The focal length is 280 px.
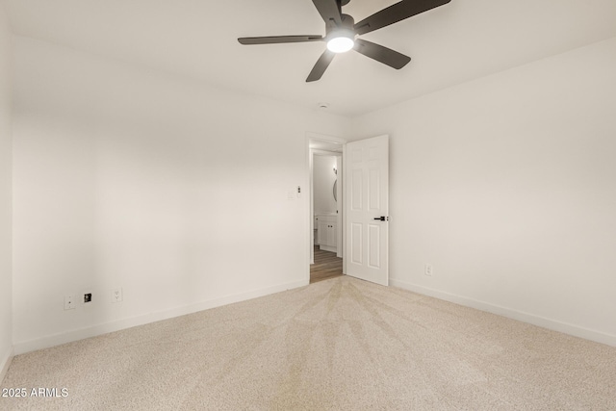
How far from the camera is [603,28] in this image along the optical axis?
218 centimetres

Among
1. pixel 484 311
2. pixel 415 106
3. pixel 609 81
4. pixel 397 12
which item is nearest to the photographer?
pixel 397 12

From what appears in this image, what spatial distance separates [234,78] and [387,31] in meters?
1.62

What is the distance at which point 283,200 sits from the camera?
3.76 metres

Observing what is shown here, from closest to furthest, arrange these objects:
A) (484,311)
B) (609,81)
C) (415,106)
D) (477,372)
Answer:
(477,372) → (609,81) → (484,311) → (415,106)

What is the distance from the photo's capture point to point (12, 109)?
2182 millimetres

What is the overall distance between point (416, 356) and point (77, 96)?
11.5 feet

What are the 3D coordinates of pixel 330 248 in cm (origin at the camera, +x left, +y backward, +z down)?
(-51, -644, 98)

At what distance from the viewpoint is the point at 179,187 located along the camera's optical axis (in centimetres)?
294

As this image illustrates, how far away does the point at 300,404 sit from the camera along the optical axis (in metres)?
1.64

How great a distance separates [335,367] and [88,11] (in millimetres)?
3027

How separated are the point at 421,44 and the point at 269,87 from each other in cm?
164

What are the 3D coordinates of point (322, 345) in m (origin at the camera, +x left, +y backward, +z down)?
(-0.12, -2.32, 1.14)

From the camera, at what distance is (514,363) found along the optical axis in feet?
6.73

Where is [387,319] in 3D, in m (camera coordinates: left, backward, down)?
(-0.79, -2.82, 1.13)

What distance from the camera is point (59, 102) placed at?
93.1 inches

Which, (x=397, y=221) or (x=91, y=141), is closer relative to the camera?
(x=91, y=141)

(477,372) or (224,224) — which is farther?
(224,224)

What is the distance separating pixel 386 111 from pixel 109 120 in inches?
129

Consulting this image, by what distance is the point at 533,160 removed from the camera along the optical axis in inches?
106

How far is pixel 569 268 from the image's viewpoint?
2.51 m

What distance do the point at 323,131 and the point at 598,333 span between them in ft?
11.7

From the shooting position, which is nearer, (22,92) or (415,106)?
(22,92)
